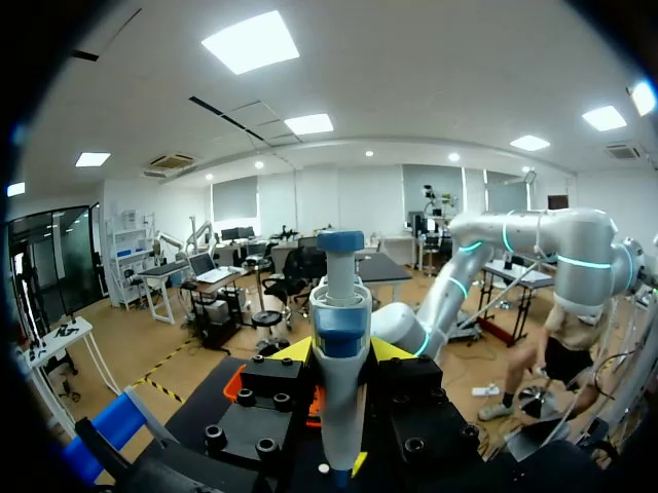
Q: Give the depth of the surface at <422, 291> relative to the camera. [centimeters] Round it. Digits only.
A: 350
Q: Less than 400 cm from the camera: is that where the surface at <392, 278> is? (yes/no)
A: Yes.
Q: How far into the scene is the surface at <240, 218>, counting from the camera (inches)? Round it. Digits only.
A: 205
